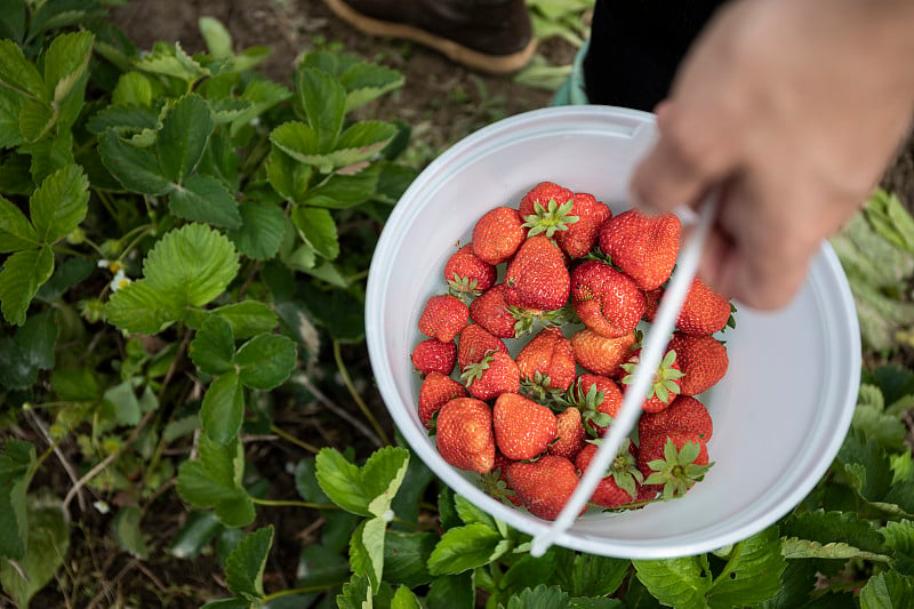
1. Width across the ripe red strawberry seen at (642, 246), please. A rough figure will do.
38mm
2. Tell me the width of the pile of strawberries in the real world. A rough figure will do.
177mm
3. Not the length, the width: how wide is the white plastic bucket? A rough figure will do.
235mm
